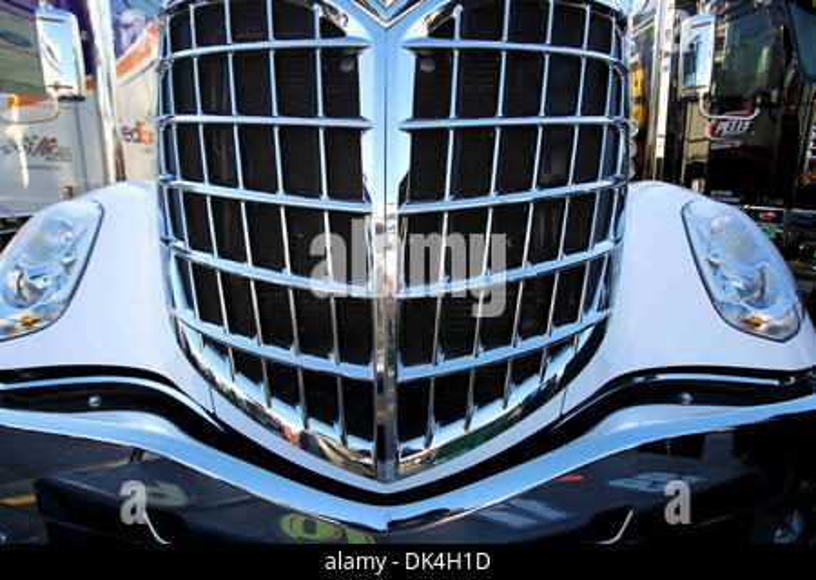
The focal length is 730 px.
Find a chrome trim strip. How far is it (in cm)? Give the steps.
Location: (506, 48)
Endpoints: (407, 42), (617, 58)
Size in pixels = √((617 − 407)² + (58 − 42)²) = 211 px
Physical size ≈ 48.6 cm
Distance from the camera = focal length × physical size / size in pixels = 730 × 48.6 / 211 = 168.1 cm
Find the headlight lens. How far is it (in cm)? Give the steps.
Location: (742, 270)
Endpoints: (693, 202), (787, 338)
Size in pixels = √((787 − 693)² + (338 − 202)²) = 165 px
Physical size ≈ 47.4 cm
Distance from the camera = focal length × physical size / size in pixels = 730 × 47.4 / 165 = 209.7 cm
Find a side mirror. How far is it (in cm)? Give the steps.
Location: (60, 53)
Endpoints: (49, 8), (69, 98)
Size in pixels = √((69 − 49)² + (98 − 8)²) = 92 px
Physical size ≈ 37.4 cm
Distance from the camera = focal length × physical size / size in pixels = 730 × 37.4 / 92 = 296.8 cm
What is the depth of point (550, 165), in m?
1.916
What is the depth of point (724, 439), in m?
1.874
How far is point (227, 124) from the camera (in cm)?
186.8
